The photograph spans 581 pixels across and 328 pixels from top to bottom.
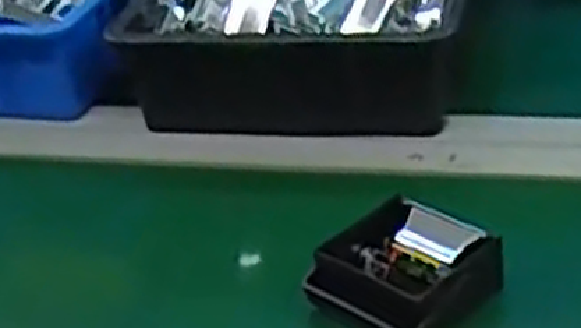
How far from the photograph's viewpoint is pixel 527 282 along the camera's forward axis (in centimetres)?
97.2

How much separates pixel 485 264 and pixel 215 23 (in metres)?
0.320

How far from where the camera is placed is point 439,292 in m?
0.633

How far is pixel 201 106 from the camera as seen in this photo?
892mm

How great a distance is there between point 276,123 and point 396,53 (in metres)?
0.125

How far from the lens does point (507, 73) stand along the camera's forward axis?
1.133 m

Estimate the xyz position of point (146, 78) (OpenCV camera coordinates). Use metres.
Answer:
(-0.114, -0.068, 0.890)

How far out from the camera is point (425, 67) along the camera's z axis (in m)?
0.803

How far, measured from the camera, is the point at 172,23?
0.878 metres

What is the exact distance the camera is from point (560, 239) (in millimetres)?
931

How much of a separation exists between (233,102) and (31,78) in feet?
0.605

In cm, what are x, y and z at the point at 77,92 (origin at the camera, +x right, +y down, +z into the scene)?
(-18.0, -6.0, 94.8)

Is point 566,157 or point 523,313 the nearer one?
point 566,157

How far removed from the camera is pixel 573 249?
3.065 feet

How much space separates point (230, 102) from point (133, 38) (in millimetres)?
90

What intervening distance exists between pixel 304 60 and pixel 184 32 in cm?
9.6

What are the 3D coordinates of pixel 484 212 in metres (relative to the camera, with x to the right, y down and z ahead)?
(0.165, 0.042, 0.942)

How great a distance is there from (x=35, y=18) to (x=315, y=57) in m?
0.257

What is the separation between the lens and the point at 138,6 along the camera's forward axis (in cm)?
92.0

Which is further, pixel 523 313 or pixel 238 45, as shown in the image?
pixel 523 313

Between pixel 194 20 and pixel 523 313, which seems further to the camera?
pixel 523 313
